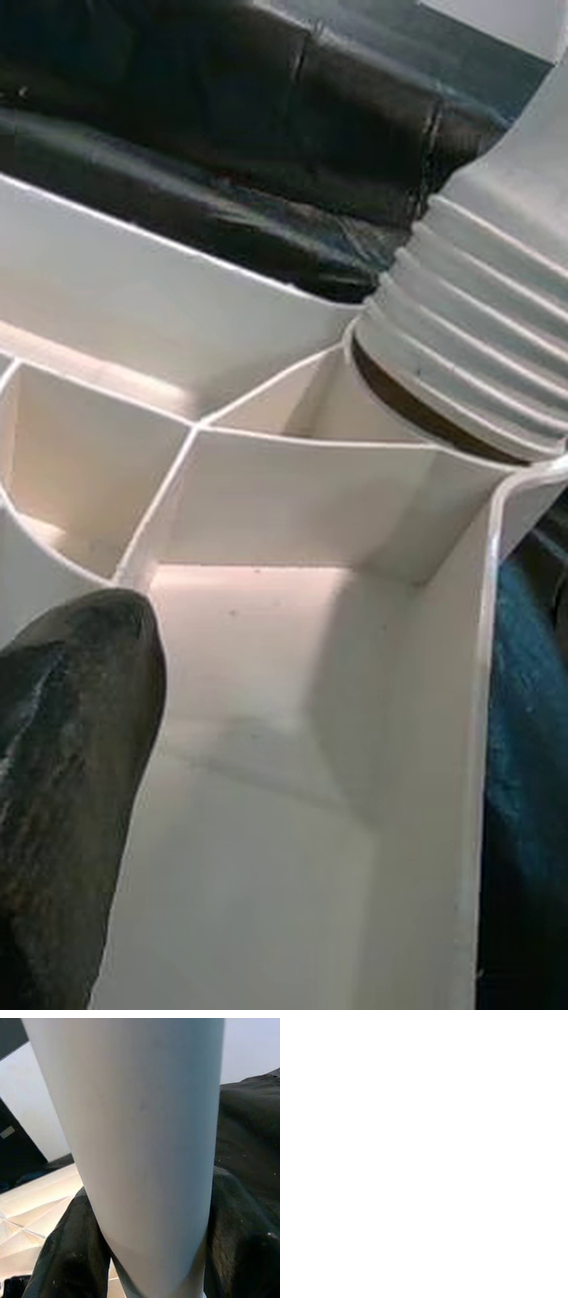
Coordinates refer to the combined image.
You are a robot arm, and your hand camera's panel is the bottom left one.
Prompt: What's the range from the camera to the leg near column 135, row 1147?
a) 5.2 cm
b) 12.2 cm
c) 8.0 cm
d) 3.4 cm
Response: a

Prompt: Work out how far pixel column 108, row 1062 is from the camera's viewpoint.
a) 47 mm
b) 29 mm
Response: a

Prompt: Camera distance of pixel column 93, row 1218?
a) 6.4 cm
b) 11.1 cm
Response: a

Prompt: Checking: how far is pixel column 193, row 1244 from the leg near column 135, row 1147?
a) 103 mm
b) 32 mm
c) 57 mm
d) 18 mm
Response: b

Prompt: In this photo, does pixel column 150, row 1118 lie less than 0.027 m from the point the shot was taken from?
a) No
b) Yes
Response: a

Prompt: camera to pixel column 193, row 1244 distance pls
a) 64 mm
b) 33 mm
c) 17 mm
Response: a

